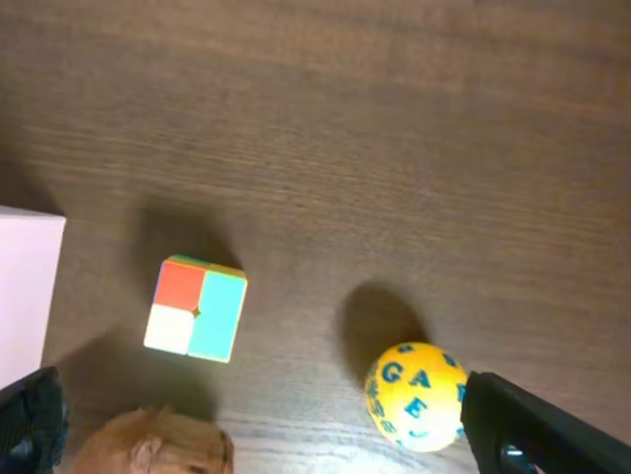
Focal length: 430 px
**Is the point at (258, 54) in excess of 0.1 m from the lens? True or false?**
true

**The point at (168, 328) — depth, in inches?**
9.3

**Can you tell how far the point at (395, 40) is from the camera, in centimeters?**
31.3

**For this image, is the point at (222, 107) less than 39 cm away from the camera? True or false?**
true

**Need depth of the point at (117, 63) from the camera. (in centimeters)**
27.2

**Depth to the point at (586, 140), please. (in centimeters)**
34.7

